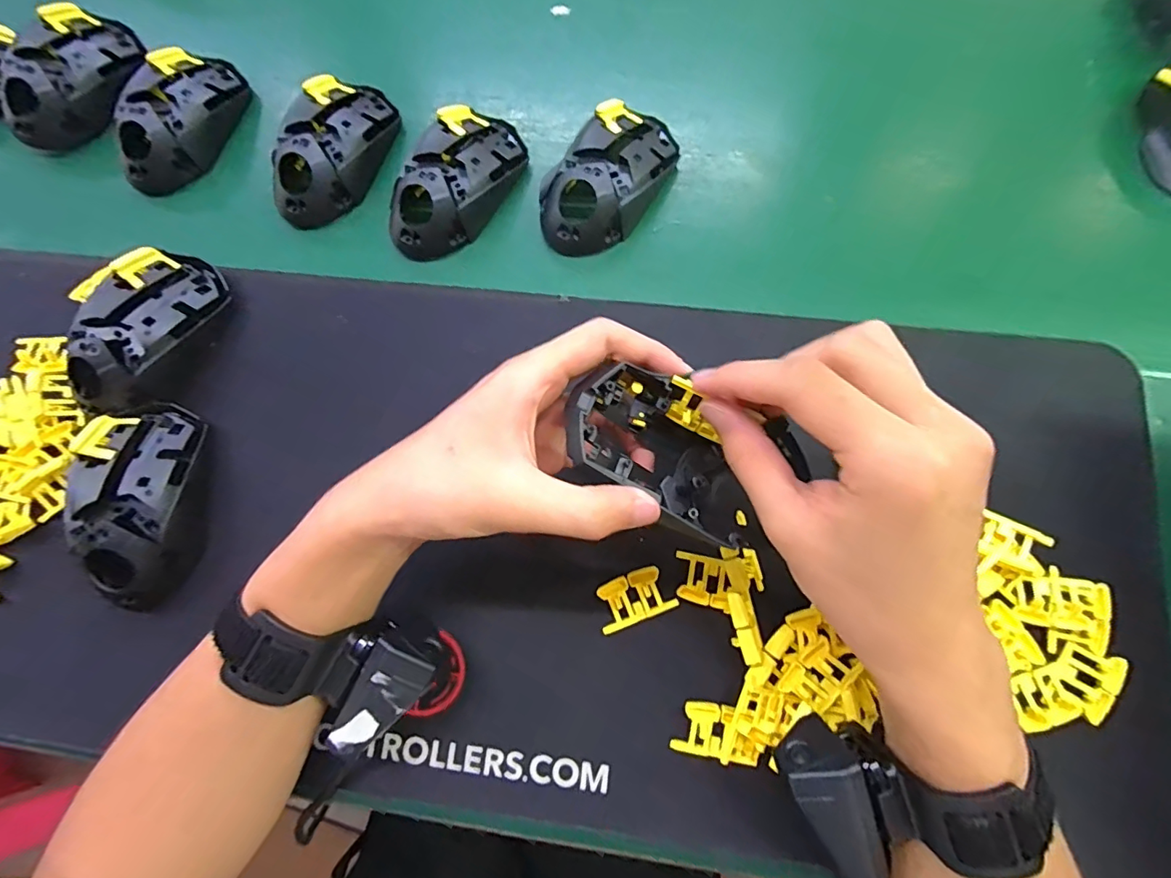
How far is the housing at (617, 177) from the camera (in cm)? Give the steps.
Opposite edges: (654, 116), (555, 252)
True size ~ 11.6 cm
Apparent size = sqrt((654 - 555)**2 + (252 - 116)**2) = 168 px
Focal length ~ 510 px
Depth = focal length * true size / apparent size = 510 * 11.6 / 168 = 35.2 cm
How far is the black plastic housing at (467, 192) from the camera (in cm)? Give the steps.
Opposite edges: (495, 118), (408, 259)
True size ~ 11.4 cm
Apparent size = sqrt((495 - 408)**2 + (259 - 118)**2) = 166 px
Depth = focal length * true size / apparent size = 510 * 11.4 / 166 = 35.0 cm
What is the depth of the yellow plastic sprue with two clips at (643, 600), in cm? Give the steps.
Opposite edges: (601, 631), (678, 599)
True size ~ 4.6 cm
Apparent size = sqrt((678 - 601)**2 + (631 - 599)**2) = 83 px
Depth = focal length * true size / apparent size = 510 * 4.6 / 83 = 28.3 cm
